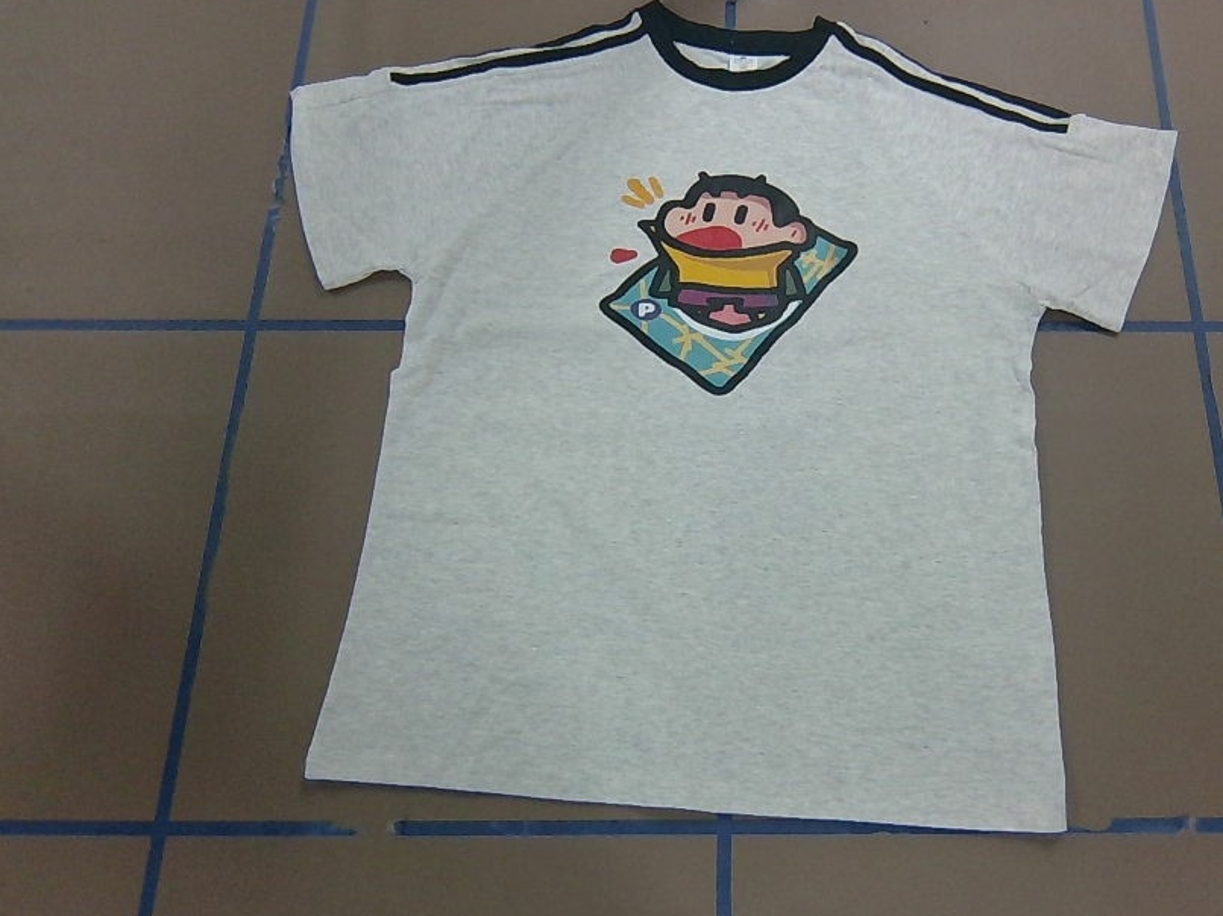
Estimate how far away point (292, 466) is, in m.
0.85
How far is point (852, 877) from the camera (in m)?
0.75
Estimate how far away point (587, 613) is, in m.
0.81
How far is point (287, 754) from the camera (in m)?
0.77
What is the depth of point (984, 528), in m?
0.84
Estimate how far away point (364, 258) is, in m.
0.91
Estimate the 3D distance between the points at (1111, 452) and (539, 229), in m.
0.52
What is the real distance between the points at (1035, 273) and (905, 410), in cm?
17.6
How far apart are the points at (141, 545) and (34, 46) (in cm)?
51.7
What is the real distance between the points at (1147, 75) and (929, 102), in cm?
21.1
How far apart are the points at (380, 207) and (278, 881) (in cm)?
55.0
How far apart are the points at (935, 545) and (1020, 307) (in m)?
0.23
